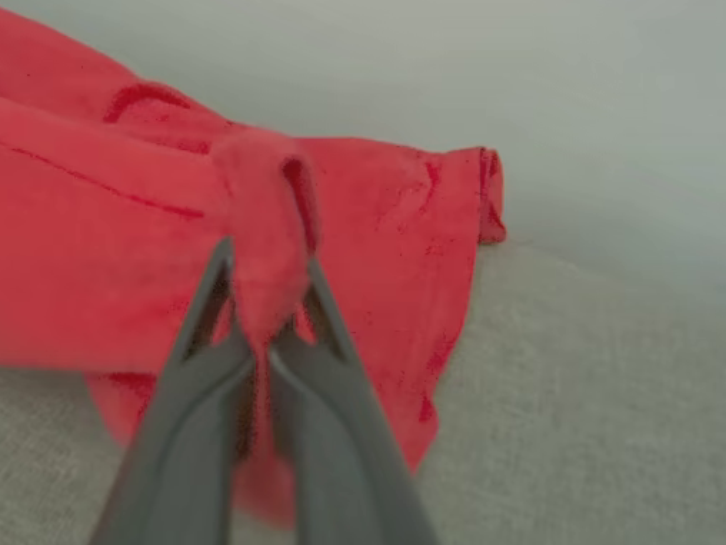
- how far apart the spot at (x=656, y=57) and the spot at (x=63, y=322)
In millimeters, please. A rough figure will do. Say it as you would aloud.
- three hundred millimetres
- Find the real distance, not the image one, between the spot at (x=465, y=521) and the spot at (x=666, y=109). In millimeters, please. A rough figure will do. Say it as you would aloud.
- two hundred forty-six millimetres
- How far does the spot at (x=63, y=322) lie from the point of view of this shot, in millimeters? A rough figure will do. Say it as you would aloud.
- one hundred fifty-eight millimetres
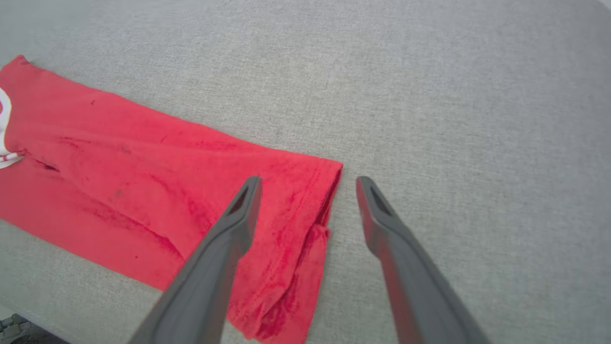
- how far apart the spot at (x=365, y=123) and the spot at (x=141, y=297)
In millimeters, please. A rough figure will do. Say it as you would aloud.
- two hundred twenty-six millimetres
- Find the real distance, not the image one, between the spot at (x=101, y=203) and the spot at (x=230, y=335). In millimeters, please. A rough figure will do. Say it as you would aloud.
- one hundred fifty-two millimetres
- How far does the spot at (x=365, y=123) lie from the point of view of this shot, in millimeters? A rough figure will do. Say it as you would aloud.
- two hundred two millimetres
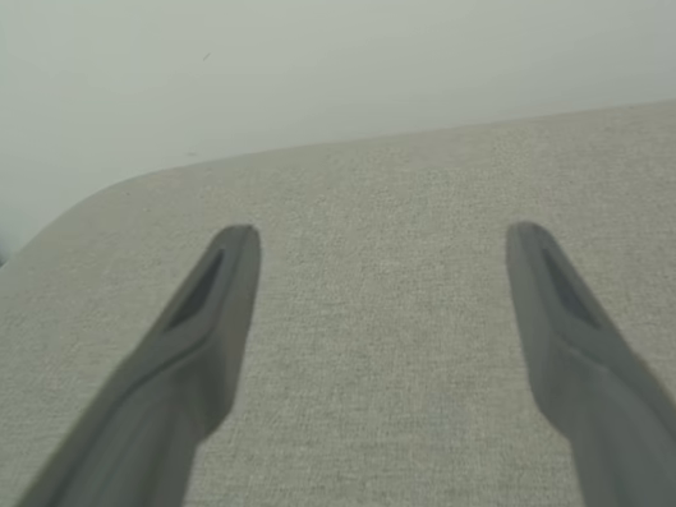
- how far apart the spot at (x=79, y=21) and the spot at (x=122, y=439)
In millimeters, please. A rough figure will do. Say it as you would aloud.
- seven hundred twelve millimetres
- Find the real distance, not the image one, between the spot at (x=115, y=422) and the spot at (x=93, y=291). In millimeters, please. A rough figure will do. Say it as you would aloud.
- three hundred forty-two millimetres
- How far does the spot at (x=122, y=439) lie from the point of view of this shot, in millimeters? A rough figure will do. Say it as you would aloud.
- seventy-three millimetres
